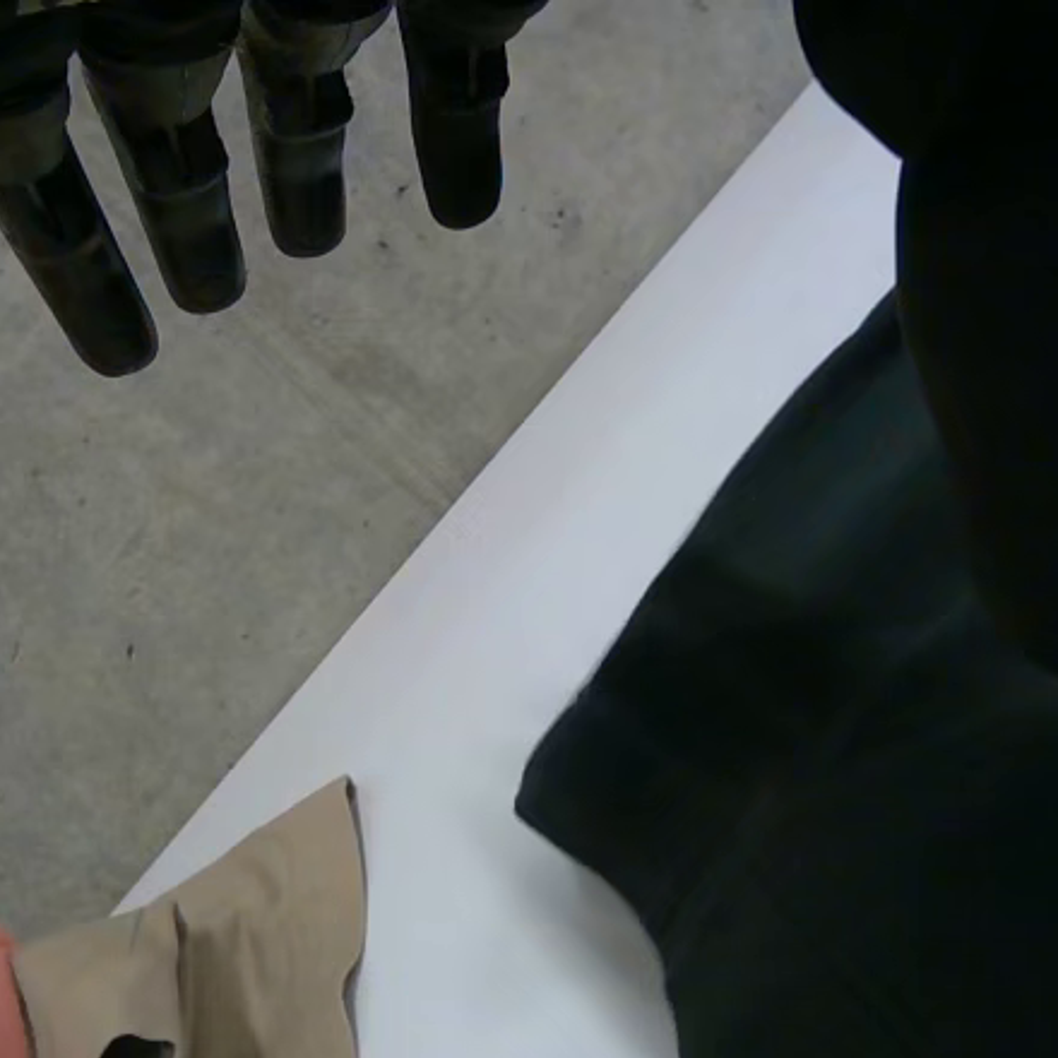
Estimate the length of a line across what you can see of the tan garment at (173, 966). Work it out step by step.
Real size ≈ 11.0 cm
Opposite edges: (15, 966), (354, 966)
Apparent size = 354 - 15 = 339 px
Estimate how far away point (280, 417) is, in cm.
61.6
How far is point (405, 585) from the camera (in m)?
0.61
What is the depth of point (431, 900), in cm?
31.8
